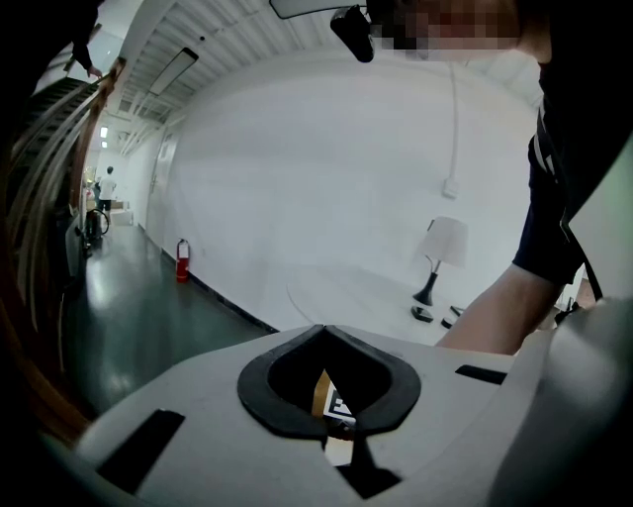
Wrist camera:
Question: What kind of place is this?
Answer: It is an indoor space with white walls and a long hallway with a dark, shiny floor.

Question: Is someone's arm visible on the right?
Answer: Yes, it is.

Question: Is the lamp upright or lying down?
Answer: The lamp is standing upright.

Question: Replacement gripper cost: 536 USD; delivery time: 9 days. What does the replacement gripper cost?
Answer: 536 USD

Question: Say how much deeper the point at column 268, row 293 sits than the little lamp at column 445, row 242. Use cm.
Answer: Approx. 58.7 centimeters

